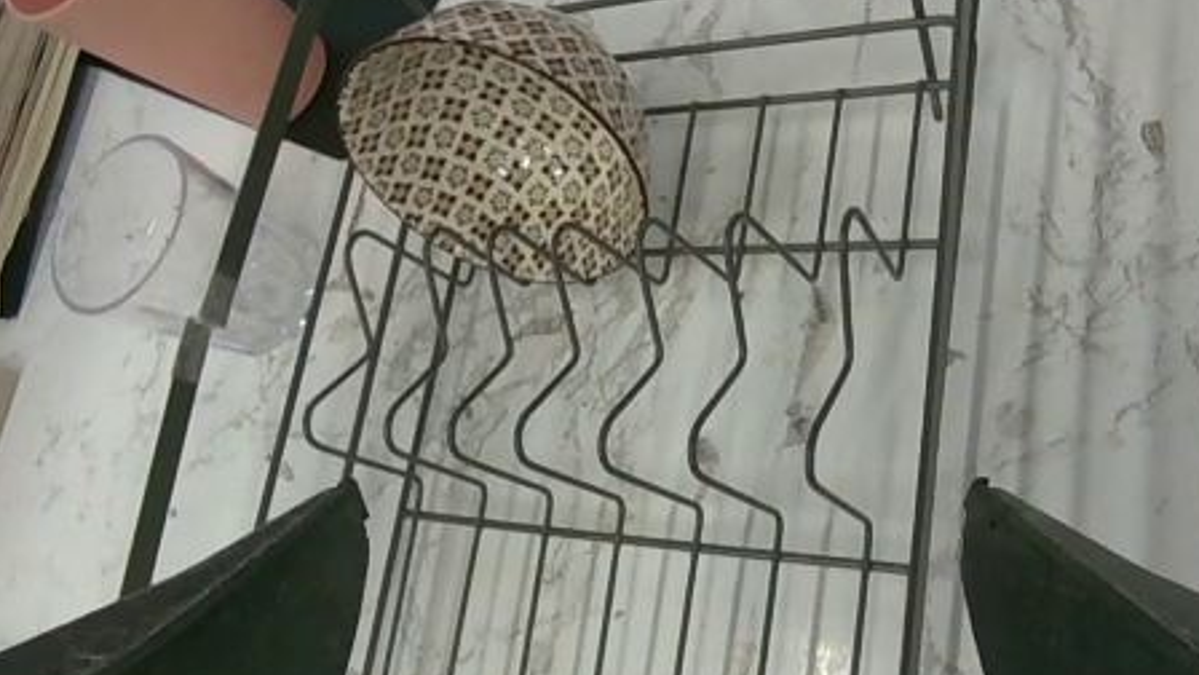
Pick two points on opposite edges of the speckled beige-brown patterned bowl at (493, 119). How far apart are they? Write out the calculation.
Physical size: about 8.3 cm
Edges: (492, 4), (492, 242)
Apparent size = 242 - 4 = 238 px
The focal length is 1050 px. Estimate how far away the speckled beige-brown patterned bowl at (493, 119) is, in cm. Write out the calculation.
Distance from the camera = focal length * physical size / apparent size = 1050 * 8.3 / 238 = 36.6 cm
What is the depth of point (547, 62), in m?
0.33
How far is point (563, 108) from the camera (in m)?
0.34
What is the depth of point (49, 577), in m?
0.54
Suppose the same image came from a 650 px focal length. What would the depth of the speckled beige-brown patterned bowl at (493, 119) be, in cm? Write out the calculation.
Distance from the camera = focal length * physical size / apparent size = 650 * 8.3 / 238 = 22.7 cm
